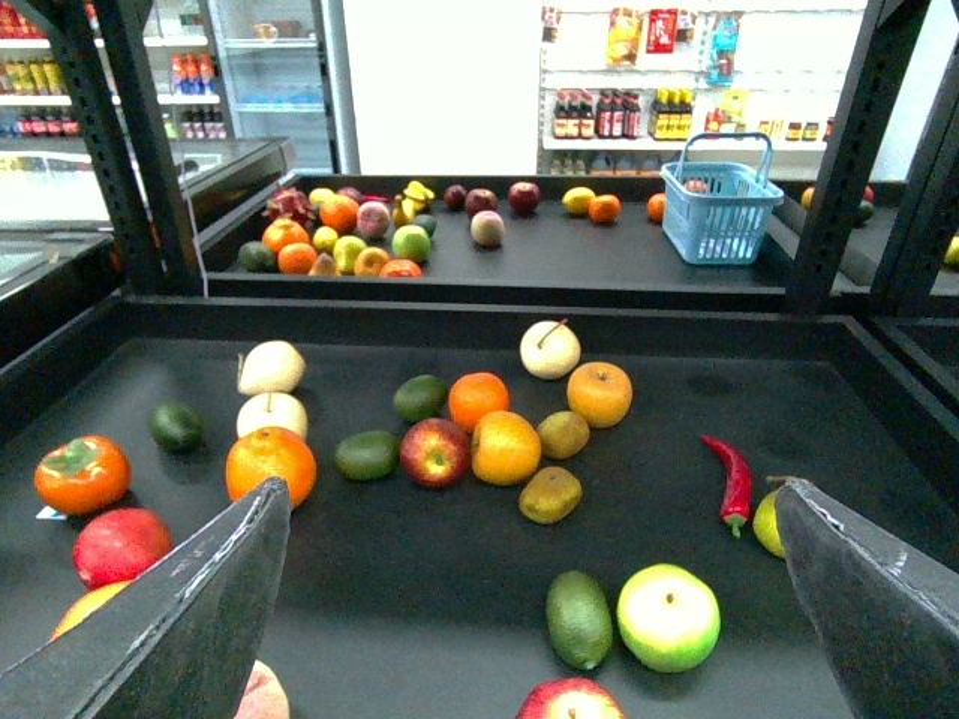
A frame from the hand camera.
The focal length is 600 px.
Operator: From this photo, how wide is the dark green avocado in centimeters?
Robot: 5.6
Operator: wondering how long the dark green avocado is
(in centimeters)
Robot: 8.3
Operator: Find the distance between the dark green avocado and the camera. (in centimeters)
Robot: 50.9
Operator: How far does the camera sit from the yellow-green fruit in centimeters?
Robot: 63.0
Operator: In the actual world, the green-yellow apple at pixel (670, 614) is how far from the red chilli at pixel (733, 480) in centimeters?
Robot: 26.1
